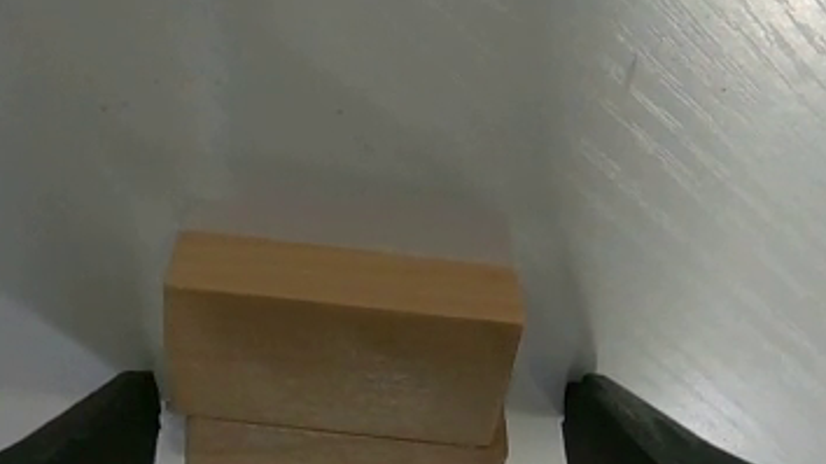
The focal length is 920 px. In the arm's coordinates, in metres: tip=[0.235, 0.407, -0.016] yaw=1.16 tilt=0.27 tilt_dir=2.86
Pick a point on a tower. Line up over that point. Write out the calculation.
Tower: at (346, 385)
Spot straight below the gripper: (359, 387)
Error right in the image ≈ -0.001 m
Error up in the image ≈ 0.010 m
Image right, in the arm's axes = (cos(yaw), sin(yaw)) = (cos(1.16), sin(1.16)) = (0.399, 0.917)
Image up, in the arm's axes = (-sin(yaw), cos(yaw)) = (-0.917, 0.399)
Move = error right × image right + error up × image up = -0.001 × (0.399, 0.917) + 0.010 × (-0.917, 0.399) = (-0.010, 0.003) m
Target = tip + move = (0.235, 0.407) + (-0.010, 0.003) = (0.225, 0.410) m
Length of the move = √((-0.010)² + 0.003²) = 0.010 m
Lined up to begin with (within 0.02 m)? 0.010 < 0.02, so yes
